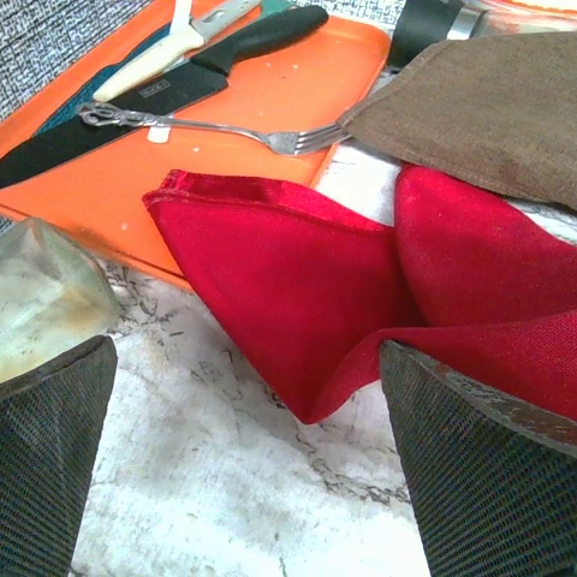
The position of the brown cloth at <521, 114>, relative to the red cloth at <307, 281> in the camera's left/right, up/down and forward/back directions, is 126 millimetres right, 96 millimetres up and 23 millimetres forward.
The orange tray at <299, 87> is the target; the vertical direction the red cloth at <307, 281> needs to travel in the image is up.
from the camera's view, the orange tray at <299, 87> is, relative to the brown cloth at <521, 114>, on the left.
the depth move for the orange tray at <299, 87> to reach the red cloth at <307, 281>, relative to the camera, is closer
